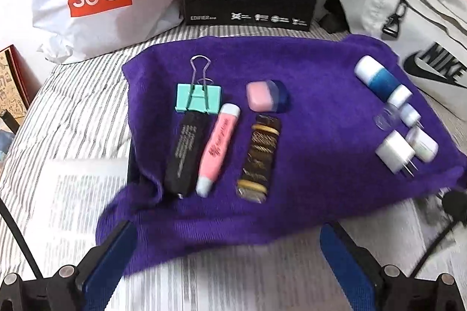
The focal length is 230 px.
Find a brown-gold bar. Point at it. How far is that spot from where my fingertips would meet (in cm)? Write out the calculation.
Where the fingertips would meet: at (228, 217), depth ≈ 13.1 cm
Brown-gold bar: at (259, 158), depth ≈ 17.8 cm
Forward = object depth − fingertip depth = 17.8 − 13.1 = 4.7 cm
Right of the fingertips ≈ 2.4 cm
Down from the fingertips ≈ -3.4 cm
Straight-line distance = √(forward² + right² + down²) = √(4.7² + 2.4² + (-3.4)²) = 6.3 cm
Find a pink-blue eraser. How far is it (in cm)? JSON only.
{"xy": [266, 95], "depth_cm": 20.8}
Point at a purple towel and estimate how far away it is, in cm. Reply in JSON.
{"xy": [308, 198], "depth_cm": 17.0}
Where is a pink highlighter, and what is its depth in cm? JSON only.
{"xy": [218, 153], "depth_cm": 17.8}
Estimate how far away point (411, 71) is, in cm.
25.6
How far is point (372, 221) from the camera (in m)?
0.17
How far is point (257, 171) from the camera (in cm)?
17.3
